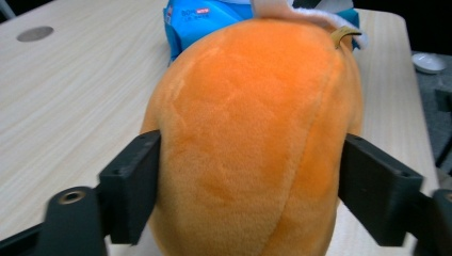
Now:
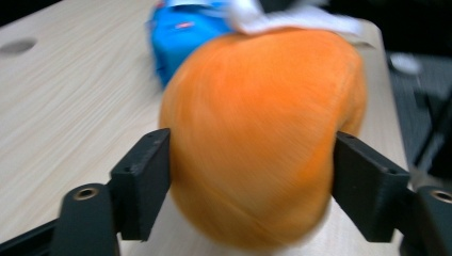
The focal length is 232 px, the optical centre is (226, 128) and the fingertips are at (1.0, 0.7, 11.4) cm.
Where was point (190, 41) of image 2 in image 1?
[207, 27]
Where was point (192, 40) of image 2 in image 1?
[209, 26]
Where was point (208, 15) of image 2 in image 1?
[227, 1]
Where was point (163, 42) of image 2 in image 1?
[179, 27]
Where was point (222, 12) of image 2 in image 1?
out of view
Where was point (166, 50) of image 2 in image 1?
[182, 36]
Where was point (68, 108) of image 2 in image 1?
[82, 95]
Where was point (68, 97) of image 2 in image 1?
[83, 84]
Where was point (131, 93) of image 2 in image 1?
[144, 82]
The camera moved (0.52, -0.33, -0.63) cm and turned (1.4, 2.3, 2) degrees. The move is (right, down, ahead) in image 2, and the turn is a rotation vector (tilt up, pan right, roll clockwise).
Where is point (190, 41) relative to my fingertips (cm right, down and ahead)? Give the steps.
Same point in image 1: (207, 27)
Lens distortion: small
With the camera's turn undone = (207, 27) rotated by (-1.4, -2.3, -2) degrees = (194, 34)
Parallax in y = 34 - 41 = -7 px, too small to triangulate
Depth ≈ 22.1 cm
Right of the camera = (x - centre x) · depth / focal length = (190 - 226) · 22.1 / 232 = -3.4 cm
Down from the camera = (y - centre y) · depth / focal length = (41 - 128) · 22.1 / 232 = -8.3 cm
Offset = (right, down, depth) - fingertips = (-3.4, -8.3, 22.1) - (1.0, 0.7, 11.4) = (-4.4, -9.0, 10.7) cm
Would the fingertips close on that exact spot? no
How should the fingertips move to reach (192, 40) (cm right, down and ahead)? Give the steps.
Same point in image 1: (209, 26)
Lens distortion: small
With the camera's turn undone = (209, 26) rotated by (-1.4, -2.3, -2) degrees = (196, 33)
Parallax in y = 33 - 40 = -7 px, too small to triangulate
Depth ≈ 22.1 cm
Right of the camera = (x - centre x) · depth / focal length = (192 - 226) · 22.1 / 232 = -3.2 cm
Down from the camera = (y - centre y) · depth / focal length = (40 - 128) · 22.1 / 232 = -8.4 cm
Offset = (right, down, depth) - fingertips = (-3.2, -8.4, 22.1) - (1.0, 0.7, 11.4) = (-4.2, -9.1, 10.7) cm
Would the fingertips close on that exact spot? no
